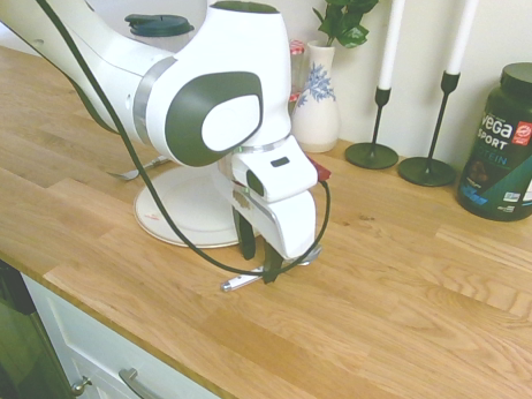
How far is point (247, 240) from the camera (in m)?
0.66
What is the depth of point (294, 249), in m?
0.51
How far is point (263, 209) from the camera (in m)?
0.53
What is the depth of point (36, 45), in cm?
38.0
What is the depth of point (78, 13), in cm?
38.9
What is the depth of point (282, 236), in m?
0.50
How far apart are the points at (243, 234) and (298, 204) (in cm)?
17.2
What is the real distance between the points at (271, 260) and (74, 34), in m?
0.33
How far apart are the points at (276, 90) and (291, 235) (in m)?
0.15
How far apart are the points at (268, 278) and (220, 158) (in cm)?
23.9
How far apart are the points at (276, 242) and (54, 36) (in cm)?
29.9
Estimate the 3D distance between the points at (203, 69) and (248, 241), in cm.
31.1
